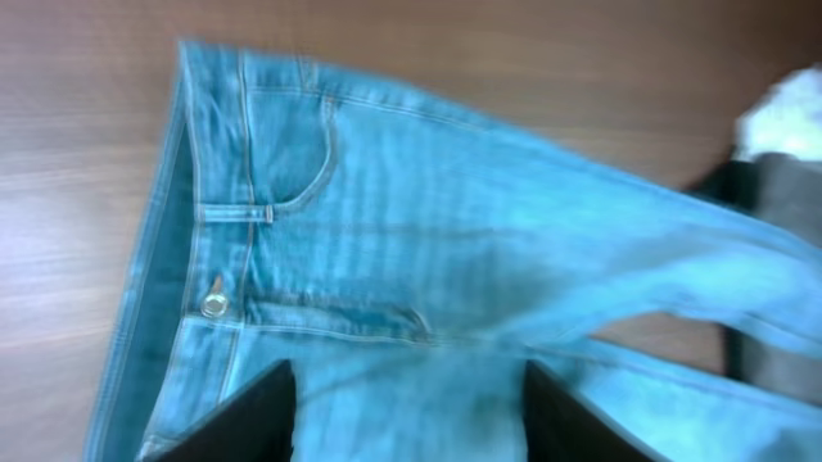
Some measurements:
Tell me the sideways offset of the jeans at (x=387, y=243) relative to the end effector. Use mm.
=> Estimate: 19 mm left.
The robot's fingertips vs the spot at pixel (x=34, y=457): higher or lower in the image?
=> In the image, the robot's fingertips appear higher than the spot at pixel (x=34, y=457).
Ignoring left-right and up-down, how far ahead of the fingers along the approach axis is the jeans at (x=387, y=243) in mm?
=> Approx. 226 mm.
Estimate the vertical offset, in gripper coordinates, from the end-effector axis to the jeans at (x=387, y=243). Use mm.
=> Shift 83 mm down.
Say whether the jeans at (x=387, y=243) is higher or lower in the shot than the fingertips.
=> The jeans at (x=387, y=243) is higher in the shot.
